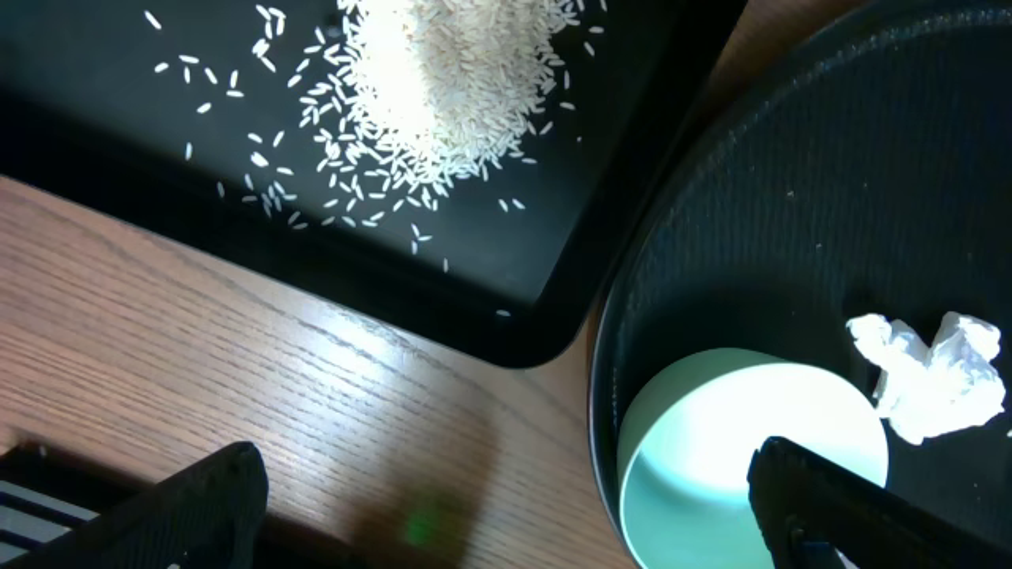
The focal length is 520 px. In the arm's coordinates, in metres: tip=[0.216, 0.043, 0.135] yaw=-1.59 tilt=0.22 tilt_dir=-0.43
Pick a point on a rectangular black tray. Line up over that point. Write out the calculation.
Rectangular black tray: at (100, 120)
Spot straight below the gripper: (480, 277)
Offset right in the image ≈ -0.155 m
Offset up in the image ≈ 0.068 m
Image right, in the arm's axes = (cos(yaw), sin(yaw)) = (cos(-1.59), sin(-1.59)) = (-0.019, -1.000)
Image up, in the arm's axes = (-sin(yaw), cos(yaw)) = (1.000, -0.019)
Move = offset right × image right + offset up × image up = -0.155 × (-0.019, -1.000) + 0.068 × (1.000, -0.019) = (0.071, 0.154) m
Target = tip + move = (0.216, 0.043) + (0.071, 0.154) = (0.287, 0.197) m
Distance to move = √(0.071² + 0.154²) = 0.170 m
Lined up already (within 0.02 m)? 0.170 ≥ 0.02, so no
